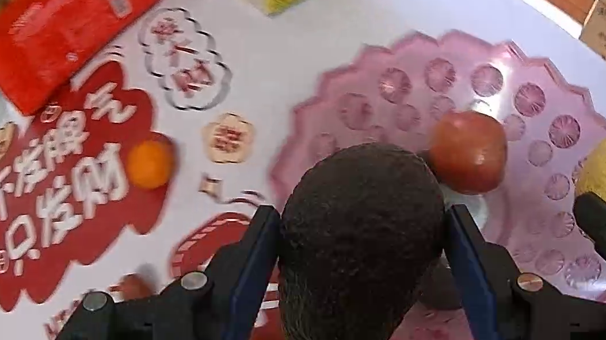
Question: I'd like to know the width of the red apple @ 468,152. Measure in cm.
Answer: 6.0cm

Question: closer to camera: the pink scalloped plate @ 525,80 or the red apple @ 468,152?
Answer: the red apple

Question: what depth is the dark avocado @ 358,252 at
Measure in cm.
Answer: 9.6cm

